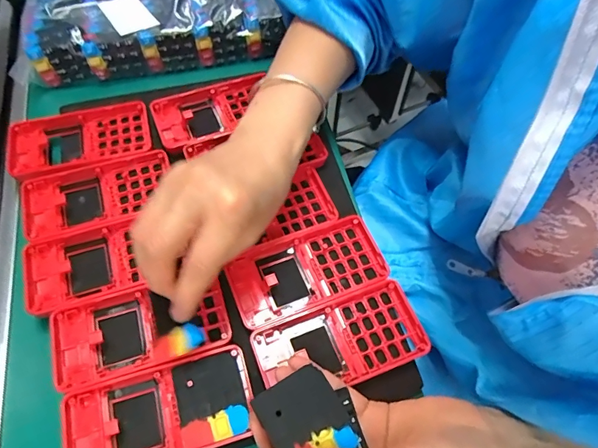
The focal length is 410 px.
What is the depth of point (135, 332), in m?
0.298
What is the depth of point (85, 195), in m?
0.348
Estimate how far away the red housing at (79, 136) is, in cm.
37.8
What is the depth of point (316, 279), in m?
0.328
